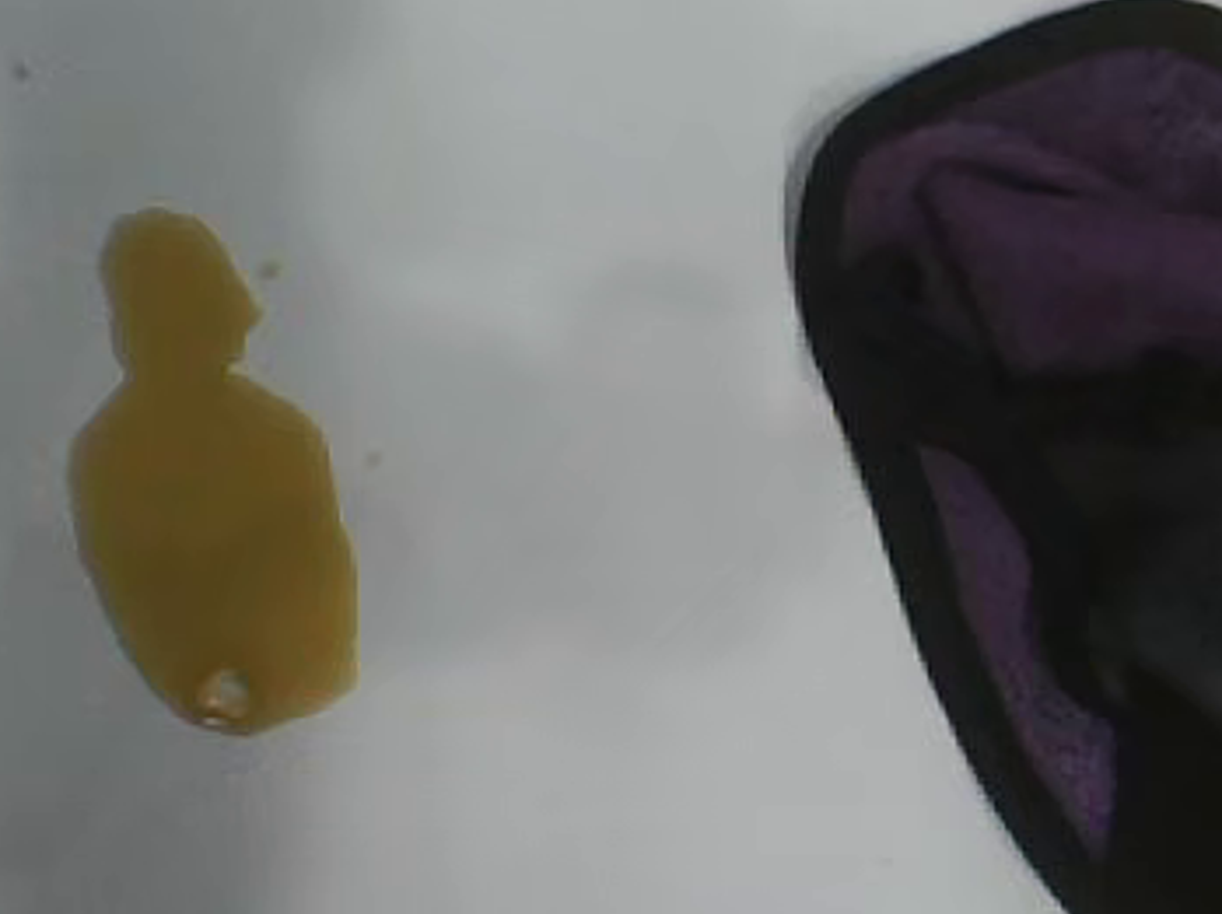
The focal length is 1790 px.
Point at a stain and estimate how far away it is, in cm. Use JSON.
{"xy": [218, 555], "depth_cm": 28.8}
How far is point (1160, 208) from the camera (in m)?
0.250
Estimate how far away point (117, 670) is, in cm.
29.3
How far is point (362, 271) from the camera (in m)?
0.289
